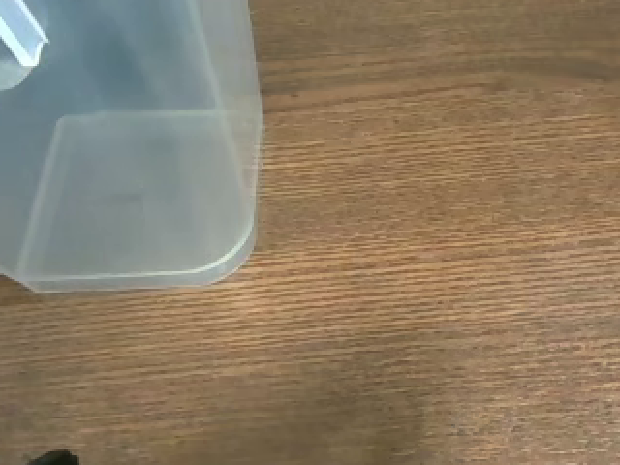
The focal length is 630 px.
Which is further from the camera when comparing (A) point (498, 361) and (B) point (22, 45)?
(A) point (498, 361)

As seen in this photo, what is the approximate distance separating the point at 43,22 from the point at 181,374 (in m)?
0.110

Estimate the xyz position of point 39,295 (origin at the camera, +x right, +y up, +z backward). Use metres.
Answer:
(-0.088, -0.021, -0.218)

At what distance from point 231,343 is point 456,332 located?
0.070 metres

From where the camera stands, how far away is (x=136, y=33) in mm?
130

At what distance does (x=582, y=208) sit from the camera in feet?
0.689

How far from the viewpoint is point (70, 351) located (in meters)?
0.205

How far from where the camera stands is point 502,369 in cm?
18.4

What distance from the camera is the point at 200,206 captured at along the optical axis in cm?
18.1

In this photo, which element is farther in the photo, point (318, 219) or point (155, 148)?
point (318, 219)

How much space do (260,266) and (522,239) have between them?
0.291ft

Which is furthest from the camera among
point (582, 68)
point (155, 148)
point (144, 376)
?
point (582, 68)

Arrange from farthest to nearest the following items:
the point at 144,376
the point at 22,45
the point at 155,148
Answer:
the point at 144,376 > the point at 155,148 > the point at 22,45

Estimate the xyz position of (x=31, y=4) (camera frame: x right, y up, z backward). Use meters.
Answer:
(-0.049, 0.041, -0.121)

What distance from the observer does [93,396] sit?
19.7 centimetres

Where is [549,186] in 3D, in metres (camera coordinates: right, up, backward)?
(0.085, 0.016, -0.216)

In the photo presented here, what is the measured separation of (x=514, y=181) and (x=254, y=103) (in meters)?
0.096

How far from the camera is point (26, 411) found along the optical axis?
0.196 m

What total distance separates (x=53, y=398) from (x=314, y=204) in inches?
4.05

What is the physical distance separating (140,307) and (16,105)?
0.086 meters

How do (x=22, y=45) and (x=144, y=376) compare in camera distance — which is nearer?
(x=22, y=45)

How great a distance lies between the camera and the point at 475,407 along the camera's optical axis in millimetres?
179

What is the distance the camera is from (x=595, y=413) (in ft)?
0.570
